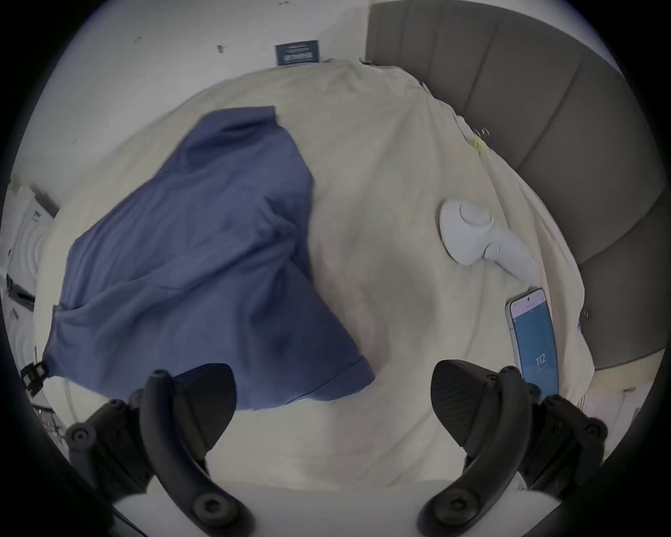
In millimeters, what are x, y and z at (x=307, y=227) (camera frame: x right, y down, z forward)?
(-25, -37, 172)

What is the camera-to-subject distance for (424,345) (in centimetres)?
14.2

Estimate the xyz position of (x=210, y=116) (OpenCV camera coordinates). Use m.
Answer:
(-0.177, -0.214, 0.188)

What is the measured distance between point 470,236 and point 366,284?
0.104 metres

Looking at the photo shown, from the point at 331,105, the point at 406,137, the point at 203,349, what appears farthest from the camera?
the point at 331,105

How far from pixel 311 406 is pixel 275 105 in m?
0.452

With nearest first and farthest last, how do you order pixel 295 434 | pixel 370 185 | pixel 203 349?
pixel 295 434 < pixel 203 349 < pixel 370 185

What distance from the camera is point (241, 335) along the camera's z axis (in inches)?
5.64

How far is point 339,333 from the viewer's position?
140 millimetres

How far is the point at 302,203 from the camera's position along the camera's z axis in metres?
0.180

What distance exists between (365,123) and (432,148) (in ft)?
0.332

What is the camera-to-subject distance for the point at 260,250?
6.47 inches

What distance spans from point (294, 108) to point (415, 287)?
344 millimetres

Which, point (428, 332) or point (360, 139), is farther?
point (360, 139)

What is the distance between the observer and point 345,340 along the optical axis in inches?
5.44

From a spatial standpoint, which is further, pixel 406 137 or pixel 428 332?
pixel 406 137

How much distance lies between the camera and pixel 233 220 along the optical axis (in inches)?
7.19

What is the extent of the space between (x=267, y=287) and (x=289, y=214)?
0.070 m

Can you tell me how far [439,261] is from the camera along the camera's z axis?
0.163 meters

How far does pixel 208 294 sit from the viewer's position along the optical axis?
6.17 inches

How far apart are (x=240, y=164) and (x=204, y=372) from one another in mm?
242

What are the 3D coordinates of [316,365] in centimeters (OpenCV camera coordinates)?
(-1.4, 6.8, 12.9)

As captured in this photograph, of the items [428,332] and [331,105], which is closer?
[428,332]
